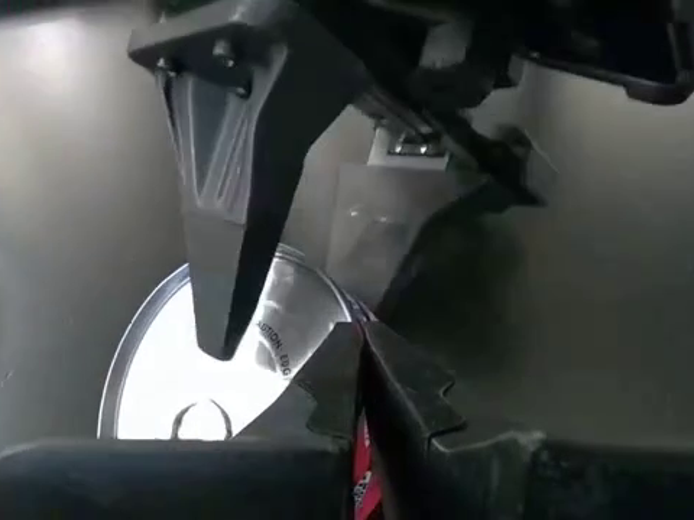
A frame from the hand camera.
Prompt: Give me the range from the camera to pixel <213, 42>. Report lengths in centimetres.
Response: 8.9

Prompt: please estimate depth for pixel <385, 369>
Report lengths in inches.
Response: 3.2

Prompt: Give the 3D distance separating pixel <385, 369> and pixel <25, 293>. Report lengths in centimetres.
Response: 20.1

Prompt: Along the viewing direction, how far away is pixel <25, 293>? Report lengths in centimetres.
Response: 20.7

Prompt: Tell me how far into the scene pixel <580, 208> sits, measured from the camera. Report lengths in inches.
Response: 8.3

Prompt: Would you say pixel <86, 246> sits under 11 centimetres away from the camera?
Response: No.

